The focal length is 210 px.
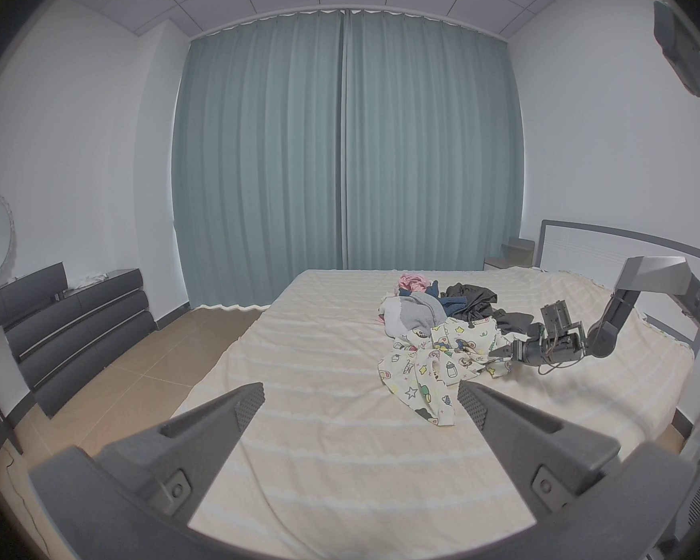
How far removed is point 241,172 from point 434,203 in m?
1.63

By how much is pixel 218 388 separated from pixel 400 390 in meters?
0.41

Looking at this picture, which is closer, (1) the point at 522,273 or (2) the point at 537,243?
(1) the point at 522,273

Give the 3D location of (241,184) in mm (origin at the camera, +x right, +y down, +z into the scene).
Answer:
(-916, -798, 1547)

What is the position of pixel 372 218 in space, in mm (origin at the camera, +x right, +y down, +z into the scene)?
(177, -492, 1623)

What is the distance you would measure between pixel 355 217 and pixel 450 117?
1222 millimetres

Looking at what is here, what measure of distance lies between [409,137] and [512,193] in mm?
1123

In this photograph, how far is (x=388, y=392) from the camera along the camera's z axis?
413 mm

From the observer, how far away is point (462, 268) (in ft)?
5.77

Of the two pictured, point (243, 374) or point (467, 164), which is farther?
point (467, 164)

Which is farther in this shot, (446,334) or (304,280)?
(304,280)

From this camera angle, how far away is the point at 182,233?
1618 mm

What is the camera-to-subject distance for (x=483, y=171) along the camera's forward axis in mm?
1495

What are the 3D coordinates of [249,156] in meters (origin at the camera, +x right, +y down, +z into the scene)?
(-0.836, -1.021, 1.477)

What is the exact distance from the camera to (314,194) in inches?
62.09

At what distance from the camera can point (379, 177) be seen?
60.08 inches

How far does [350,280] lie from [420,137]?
1309mm

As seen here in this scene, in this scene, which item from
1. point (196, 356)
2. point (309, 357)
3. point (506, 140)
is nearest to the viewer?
point (309, 357)

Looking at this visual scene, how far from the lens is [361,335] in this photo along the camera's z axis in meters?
0.65

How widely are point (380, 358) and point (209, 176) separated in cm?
198.1

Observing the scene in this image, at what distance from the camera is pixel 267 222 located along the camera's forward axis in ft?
5.43

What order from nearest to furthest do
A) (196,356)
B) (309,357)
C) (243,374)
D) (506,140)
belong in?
(243,374) < (309,357) < (196,356) < (506,140)

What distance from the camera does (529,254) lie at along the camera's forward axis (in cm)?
145.8
